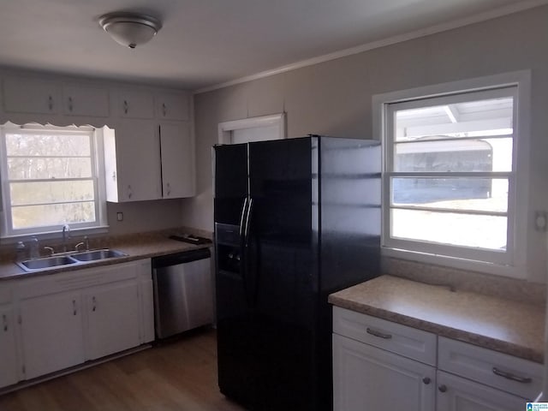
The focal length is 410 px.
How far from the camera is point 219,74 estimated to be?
352 centimetres

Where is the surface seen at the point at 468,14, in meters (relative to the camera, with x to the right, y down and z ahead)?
(1.05, -1.03, 2.21)

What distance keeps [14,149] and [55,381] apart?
194 cm

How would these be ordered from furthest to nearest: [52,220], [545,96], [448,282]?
[52,220], [448,282], [545,96]

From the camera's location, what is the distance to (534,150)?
6.85ft

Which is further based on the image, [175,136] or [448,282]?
[175,136]

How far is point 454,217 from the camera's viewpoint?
2.49m

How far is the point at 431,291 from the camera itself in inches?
92.5

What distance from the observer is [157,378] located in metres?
3.15

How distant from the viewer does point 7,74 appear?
3170mm

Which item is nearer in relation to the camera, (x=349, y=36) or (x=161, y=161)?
(x=349, y=36)

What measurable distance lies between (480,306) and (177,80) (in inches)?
119

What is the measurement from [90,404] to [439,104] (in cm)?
301

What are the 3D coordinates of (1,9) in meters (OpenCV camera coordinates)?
(-1.31, -0.94, 1.97)

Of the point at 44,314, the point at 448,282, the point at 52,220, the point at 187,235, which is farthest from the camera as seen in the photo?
the point at 187,235

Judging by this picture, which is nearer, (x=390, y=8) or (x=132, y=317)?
(x=390, y=8)

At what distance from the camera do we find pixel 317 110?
3.08m

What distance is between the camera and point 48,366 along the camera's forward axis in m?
3.10

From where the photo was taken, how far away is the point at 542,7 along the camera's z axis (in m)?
2.01

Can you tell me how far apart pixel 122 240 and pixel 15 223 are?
3.03 feet

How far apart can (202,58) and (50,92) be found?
1403 mm

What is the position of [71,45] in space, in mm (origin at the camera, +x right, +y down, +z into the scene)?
(-1277, -1007, 2586)

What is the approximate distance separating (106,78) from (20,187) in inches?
47.3
